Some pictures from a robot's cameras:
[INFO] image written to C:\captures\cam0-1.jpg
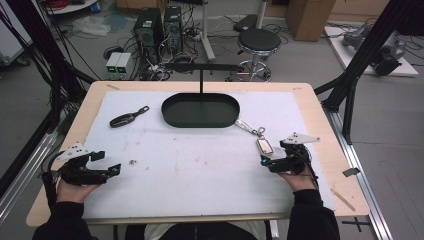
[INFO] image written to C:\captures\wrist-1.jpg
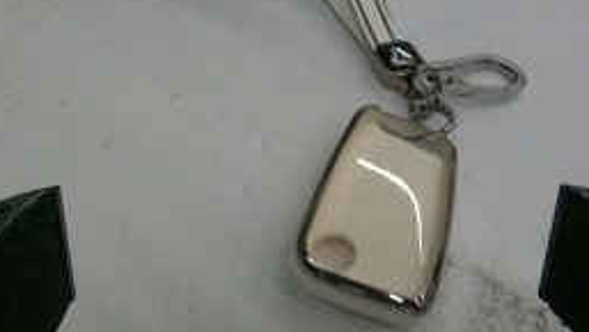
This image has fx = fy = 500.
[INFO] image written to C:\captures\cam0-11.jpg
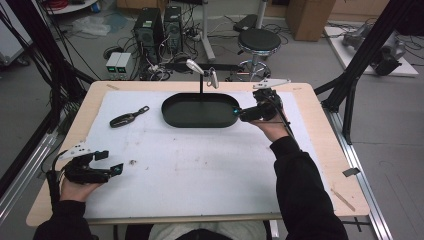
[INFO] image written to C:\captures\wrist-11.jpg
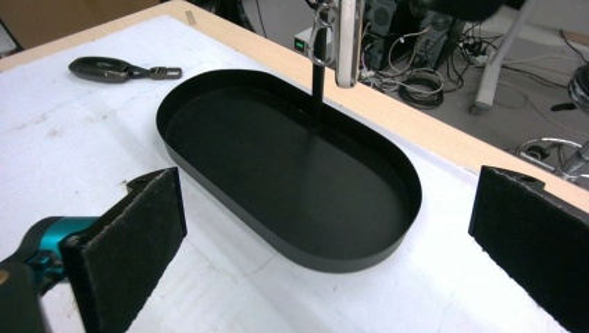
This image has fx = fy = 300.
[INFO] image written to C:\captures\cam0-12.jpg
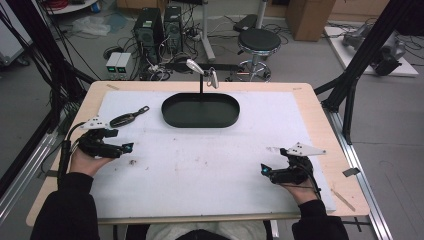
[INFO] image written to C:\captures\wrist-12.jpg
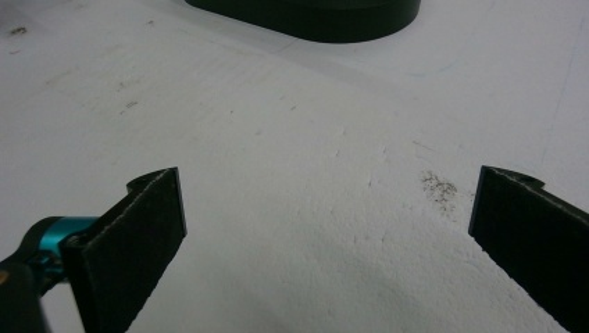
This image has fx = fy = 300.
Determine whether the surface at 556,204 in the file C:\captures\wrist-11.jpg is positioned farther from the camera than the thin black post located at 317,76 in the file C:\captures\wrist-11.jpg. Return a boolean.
False

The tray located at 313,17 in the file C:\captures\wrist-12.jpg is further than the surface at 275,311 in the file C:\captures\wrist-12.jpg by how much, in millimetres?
125

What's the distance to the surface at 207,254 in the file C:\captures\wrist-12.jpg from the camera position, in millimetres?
149

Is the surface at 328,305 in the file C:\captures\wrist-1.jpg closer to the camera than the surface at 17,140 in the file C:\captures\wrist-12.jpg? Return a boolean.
True

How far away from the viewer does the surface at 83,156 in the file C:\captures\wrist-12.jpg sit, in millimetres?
201

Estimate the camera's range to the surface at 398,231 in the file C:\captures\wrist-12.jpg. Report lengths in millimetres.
148

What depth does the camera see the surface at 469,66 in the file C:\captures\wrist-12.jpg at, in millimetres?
229

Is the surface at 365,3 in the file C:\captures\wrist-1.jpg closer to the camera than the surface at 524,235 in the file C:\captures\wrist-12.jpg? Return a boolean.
False

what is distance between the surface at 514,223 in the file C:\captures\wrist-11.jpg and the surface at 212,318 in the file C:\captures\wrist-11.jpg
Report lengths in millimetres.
210

